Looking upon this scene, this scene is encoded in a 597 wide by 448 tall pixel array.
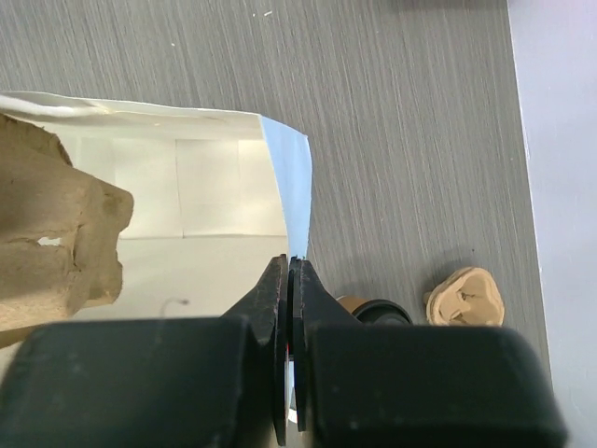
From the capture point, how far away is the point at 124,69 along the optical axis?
0.393 m

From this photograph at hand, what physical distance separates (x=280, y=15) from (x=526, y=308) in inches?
22.35

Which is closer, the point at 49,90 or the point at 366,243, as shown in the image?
the point at 49,90

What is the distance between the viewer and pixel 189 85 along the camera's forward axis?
414mm

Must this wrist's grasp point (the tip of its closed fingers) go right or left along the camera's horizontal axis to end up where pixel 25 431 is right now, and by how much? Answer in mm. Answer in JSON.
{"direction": "left", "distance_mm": 19}

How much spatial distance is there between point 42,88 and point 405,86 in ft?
1.408

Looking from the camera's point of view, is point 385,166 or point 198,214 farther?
point 385,166

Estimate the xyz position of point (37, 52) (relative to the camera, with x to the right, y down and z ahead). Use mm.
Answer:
(-268, -175, 370)

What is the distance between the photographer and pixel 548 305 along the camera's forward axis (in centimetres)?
59.1

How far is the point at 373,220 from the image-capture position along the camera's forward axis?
49.2 centimetres

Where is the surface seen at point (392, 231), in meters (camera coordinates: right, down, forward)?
(0.127, 0.011, 0.502)

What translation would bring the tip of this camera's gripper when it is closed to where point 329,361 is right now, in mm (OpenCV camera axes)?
(6, -5, -116)

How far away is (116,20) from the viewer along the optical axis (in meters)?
0.388

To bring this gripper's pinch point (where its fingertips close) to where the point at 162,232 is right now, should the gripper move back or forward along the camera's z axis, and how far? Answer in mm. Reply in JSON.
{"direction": "forward", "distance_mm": 237}

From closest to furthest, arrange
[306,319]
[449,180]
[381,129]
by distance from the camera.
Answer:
[306,319], [381,129], [449,180]

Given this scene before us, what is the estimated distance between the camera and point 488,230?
55.0 cm

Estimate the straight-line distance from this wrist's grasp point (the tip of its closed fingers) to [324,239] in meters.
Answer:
0.326

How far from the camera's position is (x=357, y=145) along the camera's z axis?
1.572 ft

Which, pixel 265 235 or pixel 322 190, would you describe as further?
pixel 322 190

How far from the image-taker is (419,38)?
497 mm

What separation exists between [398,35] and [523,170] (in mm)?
285

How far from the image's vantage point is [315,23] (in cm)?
45.2

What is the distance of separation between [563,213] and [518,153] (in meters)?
0.110

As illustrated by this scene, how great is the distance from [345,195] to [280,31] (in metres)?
0.217

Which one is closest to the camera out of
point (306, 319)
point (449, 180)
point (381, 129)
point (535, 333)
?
point (306, 319)

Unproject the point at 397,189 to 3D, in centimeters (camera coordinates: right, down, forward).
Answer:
(13.4, -4.6, 50.0)

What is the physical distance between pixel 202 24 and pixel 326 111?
17.4 centimetres
